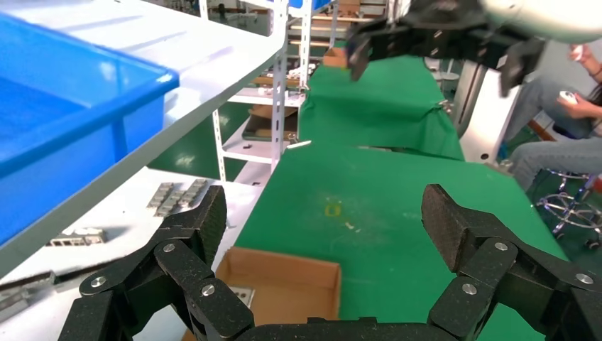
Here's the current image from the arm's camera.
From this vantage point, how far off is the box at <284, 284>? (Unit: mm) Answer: 507 millimetres
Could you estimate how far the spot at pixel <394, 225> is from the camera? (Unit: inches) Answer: 25 inches
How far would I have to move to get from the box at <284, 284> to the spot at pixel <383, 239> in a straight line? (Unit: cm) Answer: 22 centimetres
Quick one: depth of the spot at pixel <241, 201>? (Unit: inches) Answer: 33 inches
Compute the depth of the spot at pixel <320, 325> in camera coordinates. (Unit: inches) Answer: 3 inches
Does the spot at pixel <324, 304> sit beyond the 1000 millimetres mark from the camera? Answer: No
